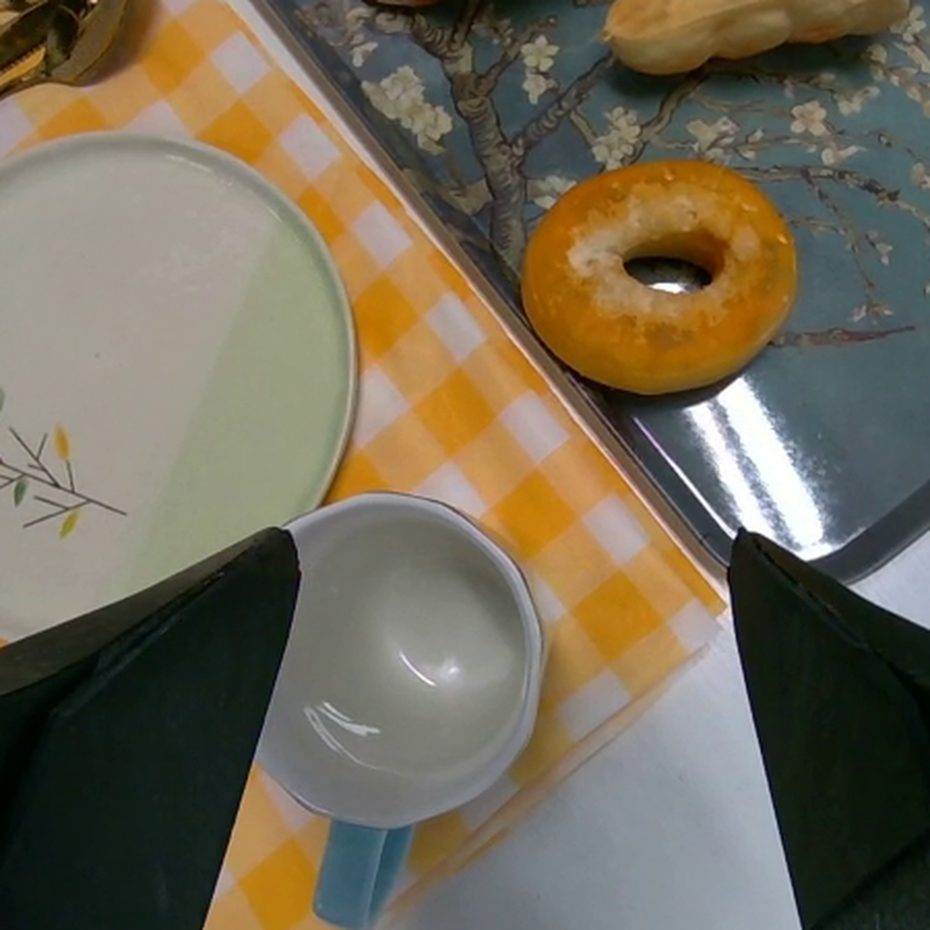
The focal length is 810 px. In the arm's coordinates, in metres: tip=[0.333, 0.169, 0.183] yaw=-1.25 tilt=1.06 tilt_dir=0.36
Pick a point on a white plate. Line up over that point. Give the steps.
White plate: pixel (120, 354)
Where the gripper would land: (554, 576)
Error right in the picture ≈ -0.177 m
Error up in the picture ≈ 0.087 m
Picture right, in the arm's axes = (cos(yaw), sin(yaw)) = (cos(-1.25), sin(-1.25)) = (0.315, -0.949)
Picture up, in the arm's axes = (-sin(yaw), cos(yaw)) = (0.949, 0.315)
Move = error right * picture right + error up * picture up = -0.177 * (0.315, -0.949) + 0.087 * (0.949, 0.315) = (0.027, 0.195) m
Target = tip + move = (0.333, 0.169) + (0.027, 0.195) = (0.360, 0.364) m
Distance to move = sqrt(0.027^2 + 0.195^2) = 0.197 m
Lined up to begin with (within 0.02 m)? 0.197 >= 0.02, so no
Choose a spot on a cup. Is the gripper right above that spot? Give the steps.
Cup: pixel (401, 716)
Where the gripper would land: (554, 576)
Error right in the picture ≈ -0.044 m
Error up in the picture ≈ -0.044 m
Picture right, in the arm's axes = (cos(yaw), sin(yaw)) = (cos(-1.25), sin(-1.25)) = (0.315, -0.949)
Picture up, in the arm's axes = (-sin(yaw), cos(yaw)) = (0.949, 0.315)
Move = error right * picture right + error up * picture up = -0.044 * (0.315, -0.949) + (-0.044) * (0.949, 0.315) = (-0.056, 0.028) m
Target = tip + move = (0.333, 0.169) + (-0.056, 0.028) = (0.277, 0.197) m
Distance to move = sqrt((-0.056)^2 + 0.028^2) = 0.063 m
Lined up (within 0.02 m)? 0.063 >= 0.02, so no
